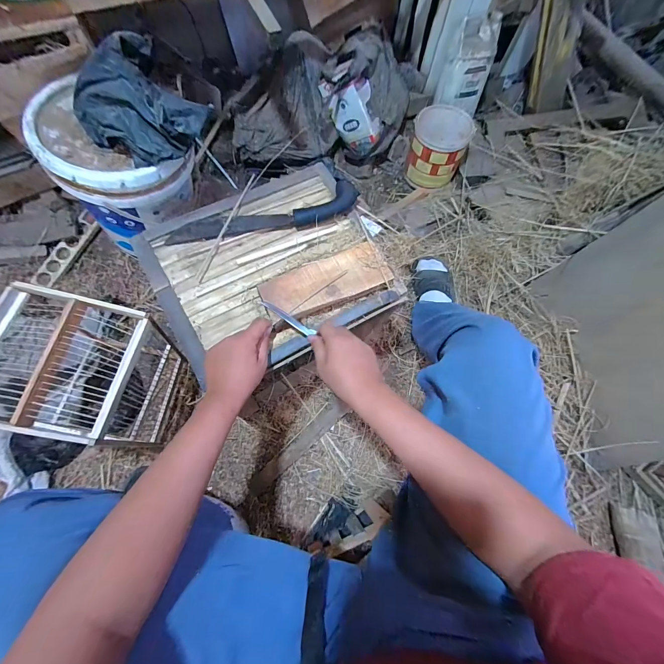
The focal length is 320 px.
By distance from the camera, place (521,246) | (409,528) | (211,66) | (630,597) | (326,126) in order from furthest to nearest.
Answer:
(211,66), (326,126), (521,246), (409,528), (630,597)

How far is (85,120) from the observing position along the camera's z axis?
0.63 m

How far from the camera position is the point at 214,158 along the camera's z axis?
110.9 cm

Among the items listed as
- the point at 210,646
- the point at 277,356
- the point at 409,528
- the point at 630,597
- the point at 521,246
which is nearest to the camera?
the point at 630,597

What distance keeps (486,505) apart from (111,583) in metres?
0.34

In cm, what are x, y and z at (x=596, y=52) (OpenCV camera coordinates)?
(100.0, -105.5, 119.2)

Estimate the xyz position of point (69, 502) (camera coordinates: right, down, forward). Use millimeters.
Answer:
(-275, 178, 329)

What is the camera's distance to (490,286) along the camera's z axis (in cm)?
88.4

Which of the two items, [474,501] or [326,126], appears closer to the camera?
[474,501]

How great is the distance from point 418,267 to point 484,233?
240 millimetres

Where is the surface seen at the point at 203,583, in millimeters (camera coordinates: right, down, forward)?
(-138, 271, 340)

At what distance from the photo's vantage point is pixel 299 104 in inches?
40.69

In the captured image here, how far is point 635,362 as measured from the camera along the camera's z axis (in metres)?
0.74

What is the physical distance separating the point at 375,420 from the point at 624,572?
24.3cm

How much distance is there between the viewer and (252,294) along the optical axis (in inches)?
22.17

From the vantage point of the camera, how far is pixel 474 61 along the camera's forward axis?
104.1 cm

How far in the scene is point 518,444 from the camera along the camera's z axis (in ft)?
1.23

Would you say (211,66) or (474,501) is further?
(211,66)

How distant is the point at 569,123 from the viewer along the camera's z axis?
108.7cm

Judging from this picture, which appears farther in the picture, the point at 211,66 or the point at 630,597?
the point at 211,66

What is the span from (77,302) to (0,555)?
0.36m

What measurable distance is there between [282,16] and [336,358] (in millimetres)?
1245

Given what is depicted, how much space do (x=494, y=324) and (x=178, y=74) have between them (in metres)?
1.27
